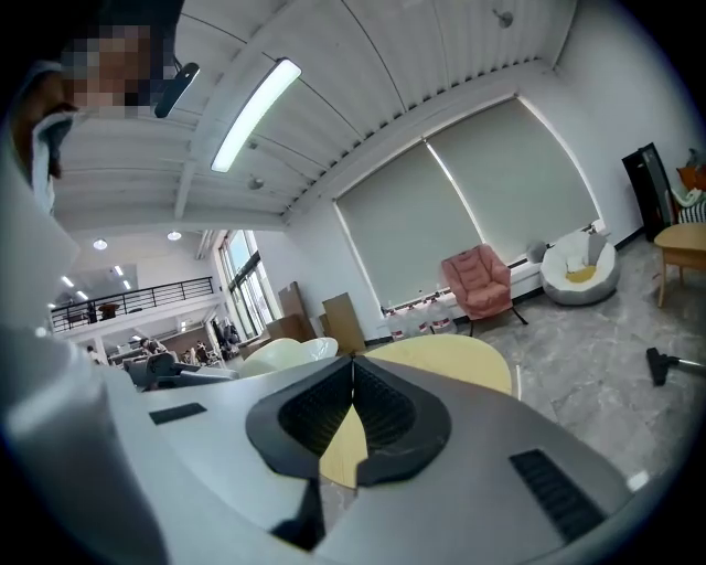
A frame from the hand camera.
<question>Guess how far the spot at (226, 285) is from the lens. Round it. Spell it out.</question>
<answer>five hundred eighty-six centimetres</answer>
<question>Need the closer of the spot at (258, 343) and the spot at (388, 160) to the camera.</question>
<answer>the spot at (388, 160)</answer>
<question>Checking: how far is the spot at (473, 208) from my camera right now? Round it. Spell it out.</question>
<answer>one hundred seventy-one centimetres</answer>
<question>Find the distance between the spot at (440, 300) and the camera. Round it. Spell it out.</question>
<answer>one hundred eighty-seven centimetres</answer>
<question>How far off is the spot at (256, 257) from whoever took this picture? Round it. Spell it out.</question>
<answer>four hundred forty-seven centimetres</answer>
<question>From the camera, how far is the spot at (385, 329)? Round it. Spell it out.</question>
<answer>two hundred forty-five centimetres</answer>
